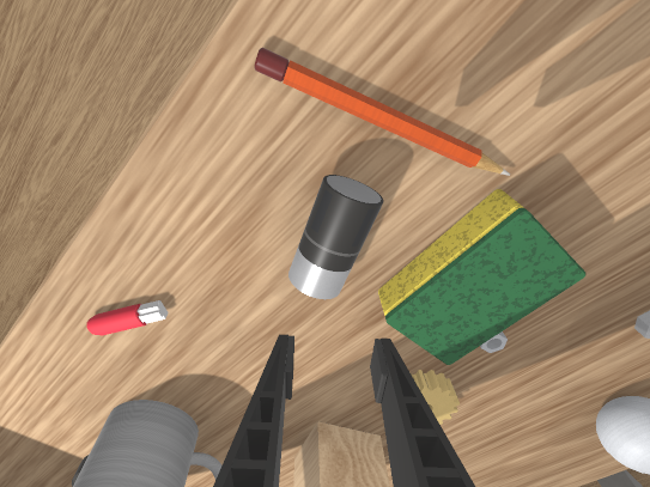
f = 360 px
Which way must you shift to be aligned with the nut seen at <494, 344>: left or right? For the nut seen at <494, 344>, it's right.
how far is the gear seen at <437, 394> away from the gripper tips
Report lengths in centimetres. The fingertips are 18.8 cm from the gear seen at <437, 394>.
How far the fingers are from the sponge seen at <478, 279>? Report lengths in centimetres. 11.4 cm in a straight line.
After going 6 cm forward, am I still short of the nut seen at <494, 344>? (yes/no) yes
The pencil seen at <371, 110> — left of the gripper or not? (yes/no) no
